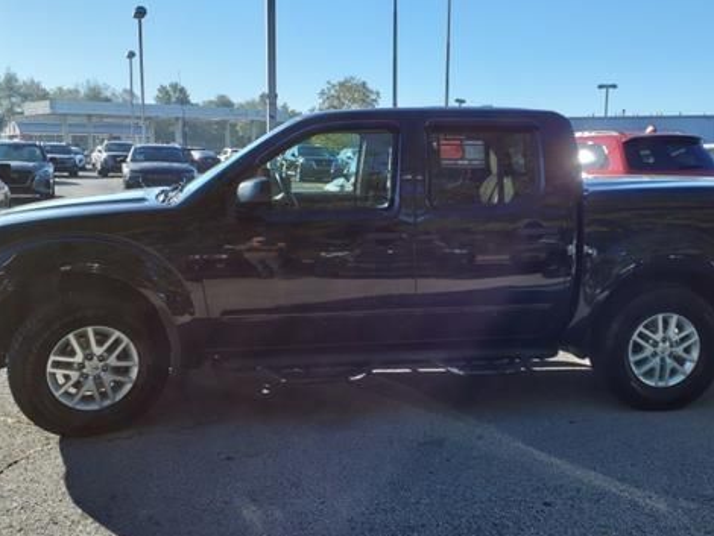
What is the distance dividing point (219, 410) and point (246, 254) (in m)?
1.18

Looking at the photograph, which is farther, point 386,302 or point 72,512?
point 386,302

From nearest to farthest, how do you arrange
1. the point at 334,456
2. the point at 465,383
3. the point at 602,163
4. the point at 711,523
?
the point at 711,523 < the point at 334,456 < the point at 465,383 < the point at 602,163

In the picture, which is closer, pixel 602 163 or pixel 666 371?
pixel 666 371

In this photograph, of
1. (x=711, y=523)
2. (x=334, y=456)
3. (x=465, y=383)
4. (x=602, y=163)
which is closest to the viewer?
(x=711, y=523)

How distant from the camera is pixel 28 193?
16678 millimetres

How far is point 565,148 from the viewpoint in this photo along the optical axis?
4.32 meters

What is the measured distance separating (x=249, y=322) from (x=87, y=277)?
0.97 m

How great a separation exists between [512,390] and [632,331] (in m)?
1.00

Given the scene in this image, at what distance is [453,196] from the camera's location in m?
4.22

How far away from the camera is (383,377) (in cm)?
517

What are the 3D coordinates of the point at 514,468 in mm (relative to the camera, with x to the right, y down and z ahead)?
(847, 1077, 3649)

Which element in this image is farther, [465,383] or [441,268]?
[465,383]

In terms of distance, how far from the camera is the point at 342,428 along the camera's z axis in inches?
168

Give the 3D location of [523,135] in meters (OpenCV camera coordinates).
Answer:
(1.08, -0.85, 4.34)

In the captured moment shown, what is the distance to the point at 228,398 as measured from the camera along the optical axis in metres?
4.81

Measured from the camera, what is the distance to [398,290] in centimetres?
418

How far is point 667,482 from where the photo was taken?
136 inches

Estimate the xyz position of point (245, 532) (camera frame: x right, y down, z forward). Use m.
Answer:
(-0.50, 1.18, 3.13)

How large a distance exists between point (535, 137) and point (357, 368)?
6.08 feet

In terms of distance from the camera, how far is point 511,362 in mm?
4322

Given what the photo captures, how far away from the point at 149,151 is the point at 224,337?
19.4 meters

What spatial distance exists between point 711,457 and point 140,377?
3308 mm
